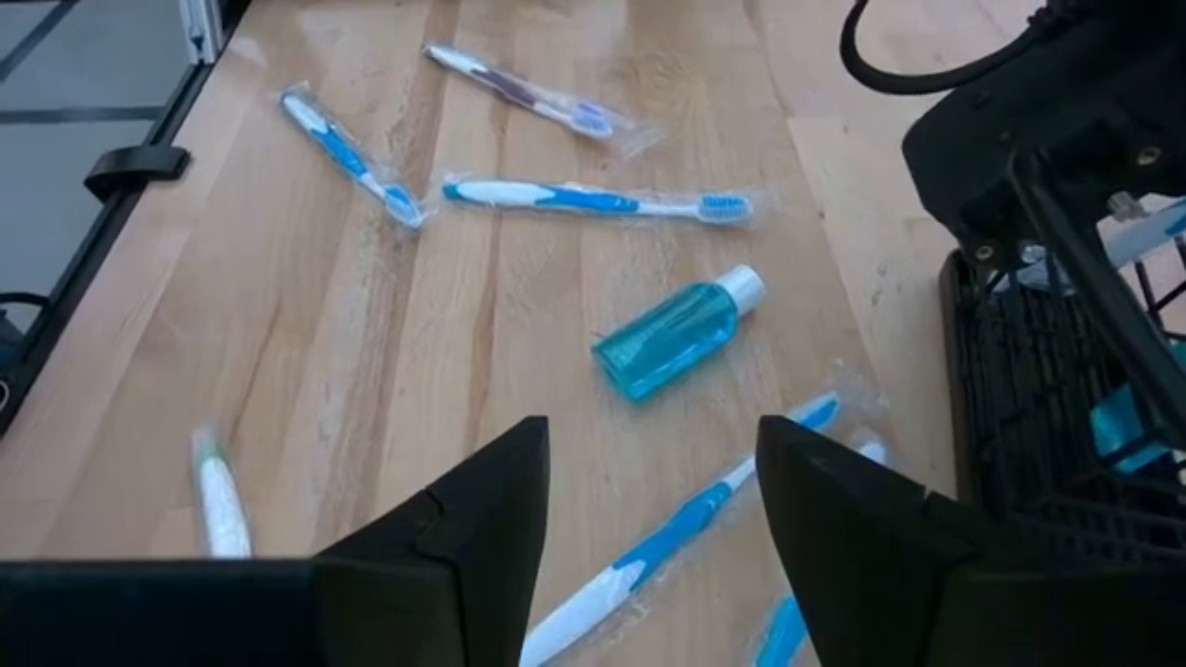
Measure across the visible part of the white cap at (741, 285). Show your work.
Actual size: about 2.2 cm
Edges: (731, 269), (755, 306)
Apparent size = sqrt((755 - 731)^2 + (306 - 269)^2) = 44 px
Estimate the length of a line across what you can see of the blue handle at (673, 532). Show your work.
Actual size: about 4.8 cm
Edges: (642, 561), (726, 486)
Apparent size = sqrt((726 - 642)^2 + (561 - 486)^2) = 113 px
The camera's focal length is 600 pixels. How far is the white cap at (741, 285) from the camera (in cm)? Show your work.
Depth = focal length * actual size / apparent size = 600 * 2.2 / 44 = 30.0 cm
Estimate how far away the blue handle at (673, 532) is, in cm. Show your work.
Depth = focal length * actual size / apparent size = 600 * 4.8 / 113 = 25.5 cm
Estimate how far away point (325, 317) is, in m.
0.32
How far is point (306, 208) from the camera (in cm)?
36.2
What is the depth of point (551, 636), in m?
0.22
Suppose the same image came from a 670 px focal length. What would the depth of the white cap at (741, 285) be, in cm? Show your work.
Depth = focal length * actual size / apparent size = 670 * 2.2 / 44 = 33.5 cm
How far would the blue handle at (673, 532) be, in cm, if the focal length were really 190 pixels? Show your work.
Depth = focal length * actual size / apparent size = 190 * 4.8 / 113 = 8.1 cm
